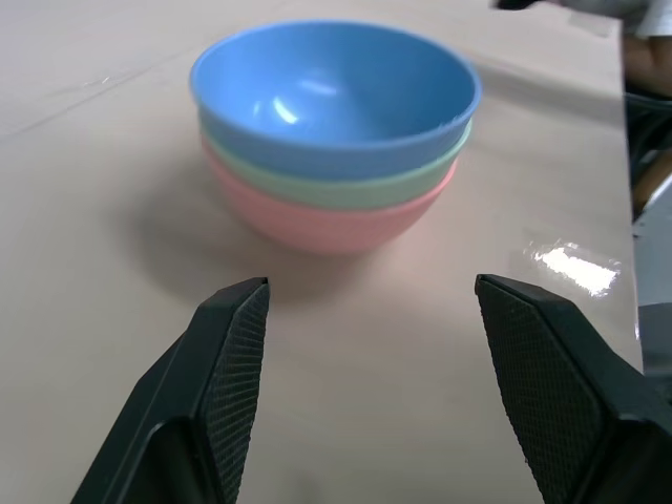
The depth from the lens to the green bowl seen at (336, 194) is 169 mm.
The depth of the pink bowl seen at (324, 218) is 179 mm.
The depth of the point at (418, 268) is 235 mm.
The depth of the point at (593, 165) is 339 mm.
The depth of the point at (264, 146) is 161 mm.
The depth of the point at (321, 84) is 257 mm.
